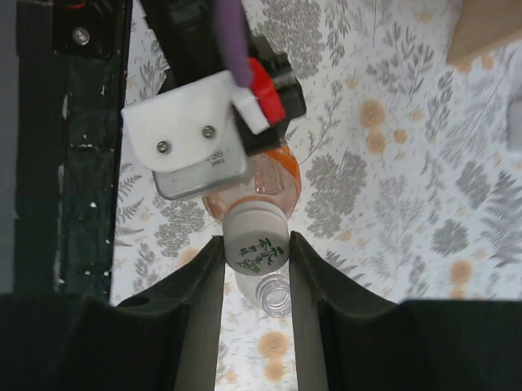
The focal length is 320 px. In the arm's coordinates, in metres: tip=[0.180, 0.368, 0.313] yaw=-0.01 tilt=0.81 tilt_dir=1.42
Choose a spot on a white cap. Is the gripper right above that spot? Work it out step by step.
White cap: at (256, 236)
Going straight down, the gripper lands at: (258, 240)
Gap right in the picture ~ -0.003 m
Gap up in the picture ~ 0.004 m
Picture right, in the arm's axes = (cos(yaw), sin(yaw)) = (cos(-0.01), sin(-0.01)) = (1.000, -0.010)
Picture up, in the arm's axes = (-sin(yaw), cos(yaw)) = (0.010, 1.000)
Move = gap right * picture right + gap up * picture up = -0.003 * (1.000, -0.010) + 0.004 * (0.010, 1.000) = (-0.003, 0.004) m
Target = tip + move = (0.180, 0.368) + (-0.003, 0.004) = (0.177, 0.372) m
Length of the move = sqrt((-0.003)**2 + 0.004**2) = 0.005 m
Lined up (within 0.02 m)? 0.005 < 0.02, so yes
